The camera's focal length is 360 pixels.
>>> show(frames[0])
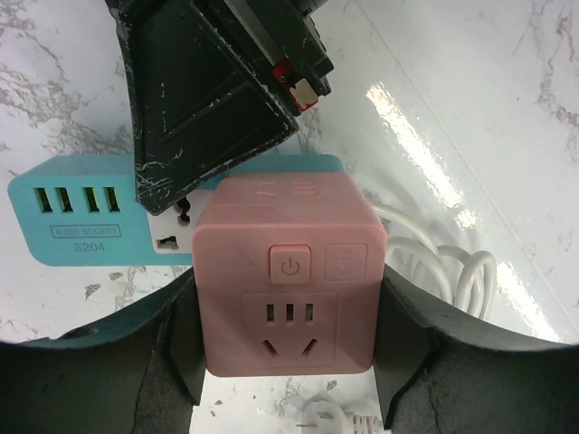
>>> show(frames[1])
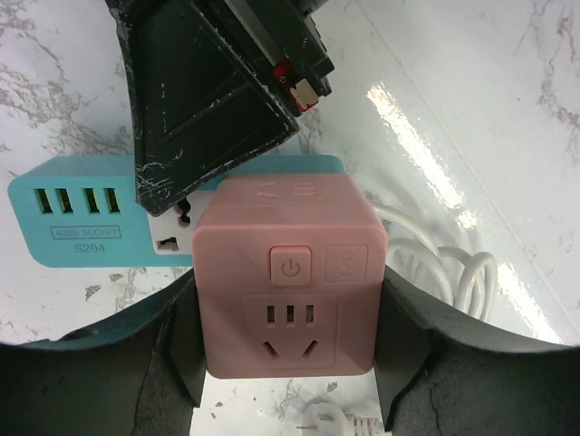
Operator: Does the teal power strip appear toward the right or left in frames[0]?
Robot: Left
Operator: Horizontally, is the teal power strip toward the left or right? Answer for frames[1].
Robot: Left
